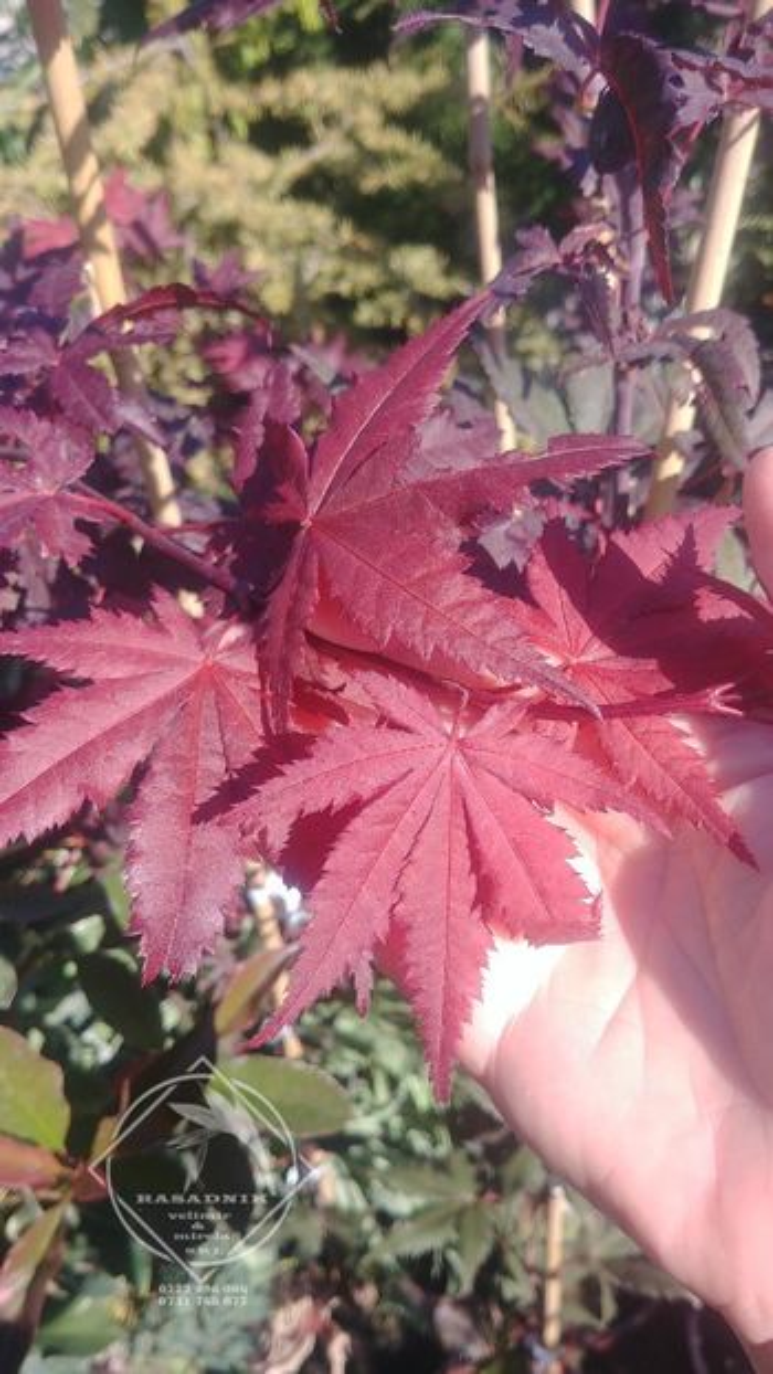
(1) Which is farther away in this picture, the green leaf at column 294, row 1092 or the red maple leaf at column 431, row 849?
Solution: green leaf
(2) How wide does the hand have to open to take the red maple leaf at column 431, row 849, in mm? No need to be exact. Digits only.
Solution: 90
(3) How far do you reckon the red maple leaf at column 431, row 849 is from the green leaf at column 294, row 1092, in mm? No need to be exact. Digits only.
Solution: 131
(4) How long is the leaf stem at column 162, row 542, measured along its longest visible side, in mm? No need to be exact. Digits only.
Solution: 44
